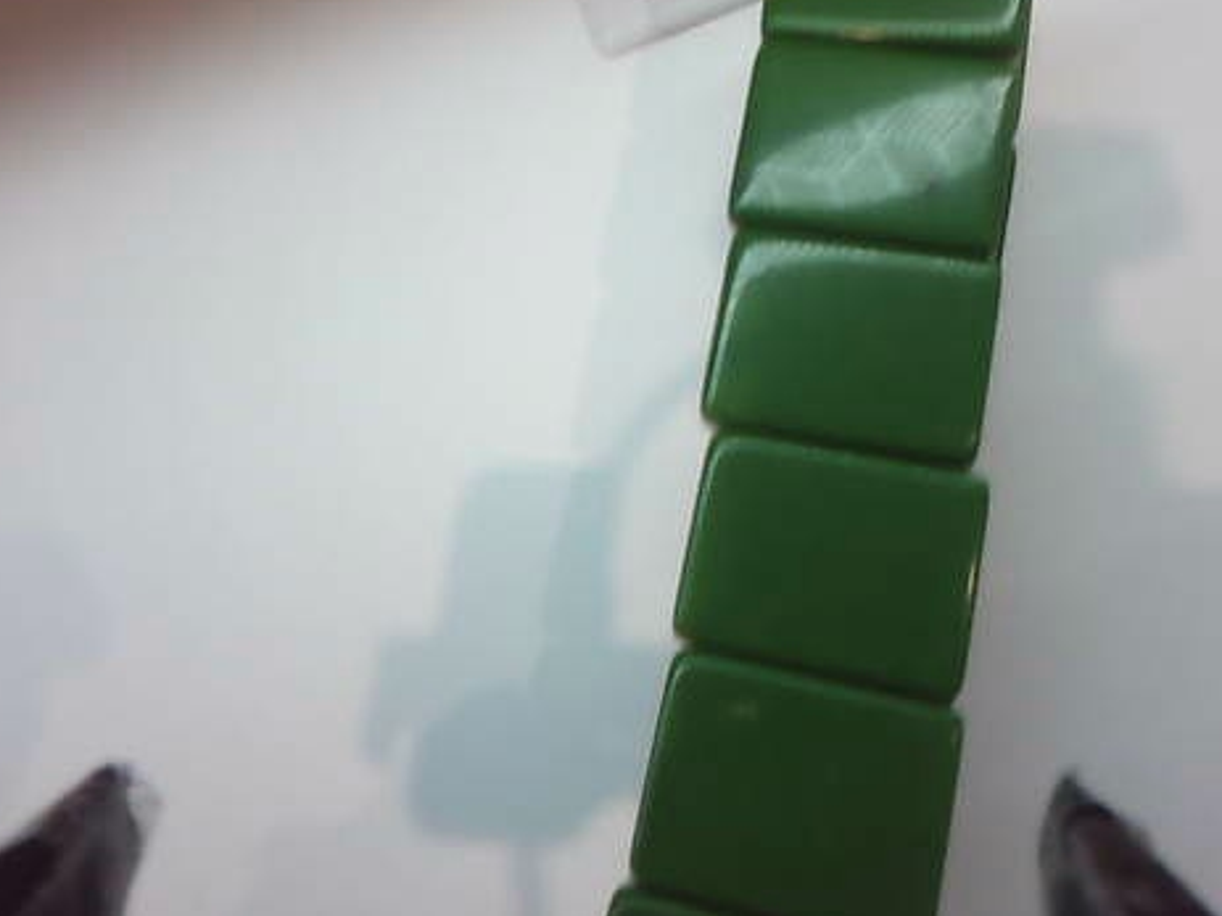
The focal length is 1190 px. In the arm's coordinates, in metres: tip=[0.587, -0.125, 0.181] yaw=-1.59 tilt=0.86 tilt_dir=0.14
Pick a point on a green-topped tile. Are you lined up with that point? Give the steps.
Green-topped tile: pixel (830, 558)
Spot straight below the gripper: (729, 800)
Offset right in the image ≈ 0.015 m
Offset up in the image ≈ 0.034 m
Image right, in the arm's axes = (cos(yaw), sin(yaw)) = (cos(-1.59), sin(-1.59)) = (-0.019, -1.000)
Image up, in the arm's axes = (-sin(yaw), cos(yaw)) = (1.000, -0.019)
Move = offset right · image right + offset up · image up = 0.015 · (-0.019, -1.000) + 0.034 · (1.000, -0.019) = (0.034, -0.016) m
Target = tip + move = (0.587, -0.125) + (0.034, -0.016) = (0.621, -0.141) m
Distance to move = √(0.034² + (-0.016)²) = 0.038 m
Lined up (within 0.02 m)? 0.038 ≥ 0.02, so no
